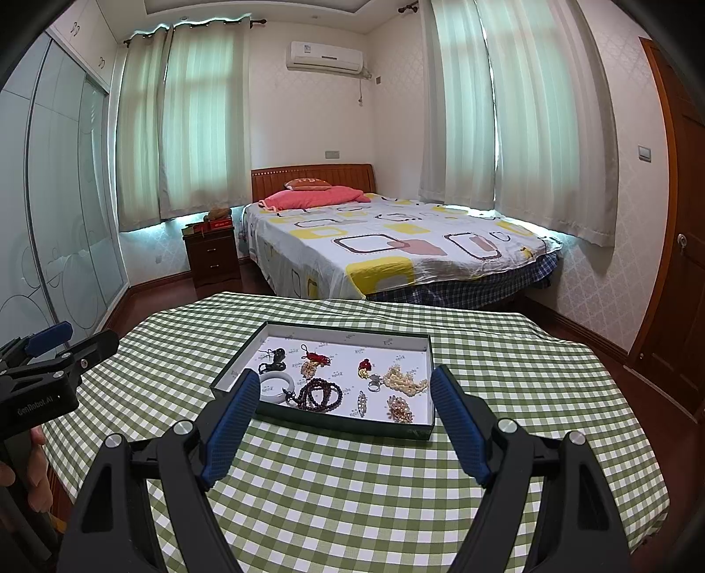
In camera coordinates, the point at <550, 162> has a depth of 1073 mm.
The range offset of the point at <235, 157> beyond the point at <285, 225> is 746 mm.
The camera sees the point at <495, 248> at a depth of 1084 mm.
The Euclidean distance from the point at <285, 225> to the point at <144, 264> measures 1836 mm.
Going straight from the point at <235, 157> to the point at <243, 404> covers 2621 mm.
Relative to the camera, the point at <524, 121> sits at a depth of 1122 mm.
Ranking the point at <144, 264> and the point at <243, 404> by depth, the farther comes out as the point at <144, 264>.
